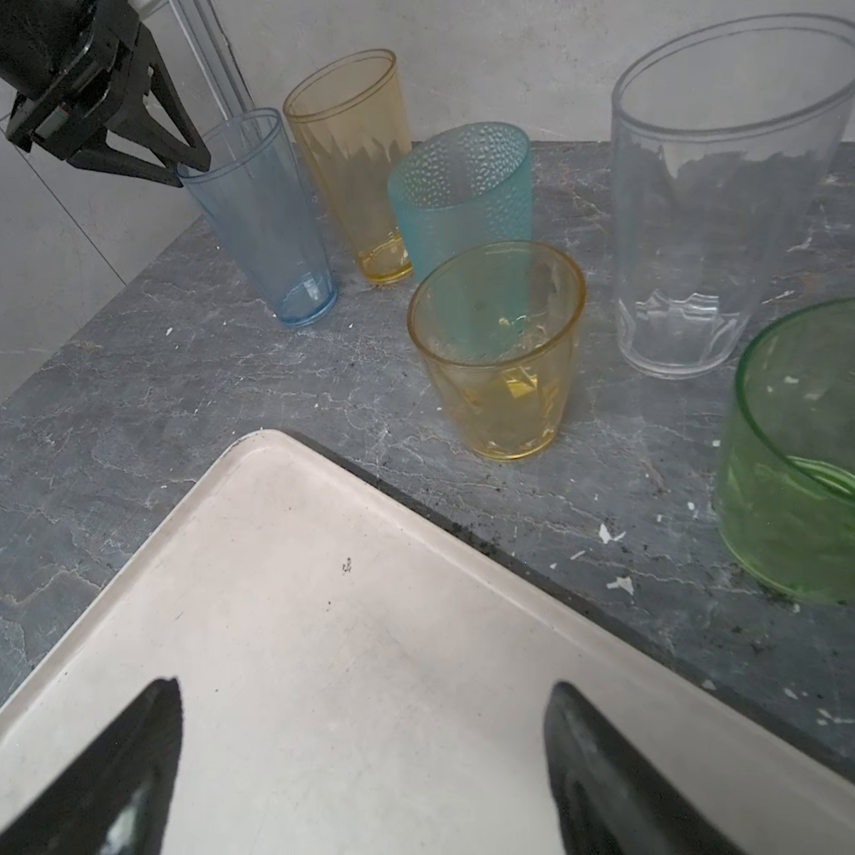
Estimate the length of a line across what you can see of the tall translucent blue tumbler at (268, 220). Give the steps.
Actual size ≈ 7.5 cm
Endpoints: (218, 239), (311, 205)
Size in the image = sqrt((311 - 218)^2 + (239 - 205)^2) = 99 px
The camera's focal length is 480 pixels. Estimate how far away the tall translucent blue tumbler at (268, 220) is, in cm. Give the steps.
Depth = focal length * actual size / size in the image = 480 * 7.5 / 99 = 36.4 cm
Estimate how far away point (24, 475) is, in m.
0.441
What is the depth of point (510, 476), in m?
0.276
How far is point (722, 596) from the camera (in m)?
0.211
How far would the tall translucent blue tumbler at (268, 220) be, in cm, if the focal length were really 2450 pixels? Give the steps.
Depth = focal length * actual size / size in the image = 2450 * 7.5 / 99 = 185.6 cm
